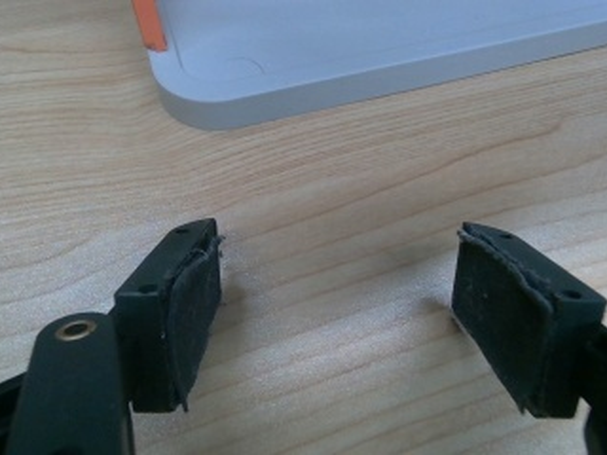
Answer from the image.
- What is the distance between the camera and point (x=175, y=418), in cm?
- 9.3 centimeters
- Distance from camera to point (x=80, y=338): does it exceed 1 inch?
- yes
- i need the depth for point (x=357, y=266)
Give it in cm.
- 11.4 centimeters
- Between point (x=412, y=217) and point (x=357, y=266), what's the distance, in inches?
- 0.9 inches
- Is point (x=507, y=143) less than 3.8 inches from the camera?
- no
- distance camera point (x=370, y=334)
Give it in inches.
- 4.1 inches
